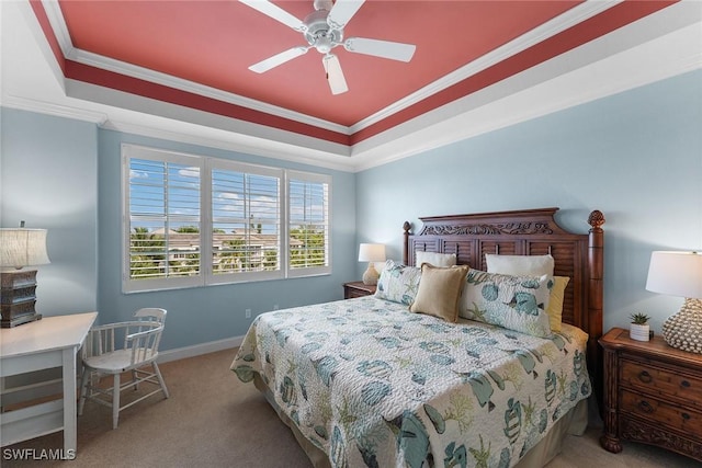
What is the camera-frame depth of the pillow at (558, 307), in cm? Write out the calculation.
Opposite edges: (561, 276), (552, 331)
True size parallel to the image plane: about 40.4 cm
Size in the image = sqrt((561 - 552)^2 + (331 - 276)^2) = 56 px
Focal length: about 300 px
Depth = focal length * true size / size in the image = 300 * 40.4 / 56 = 216.4 cm
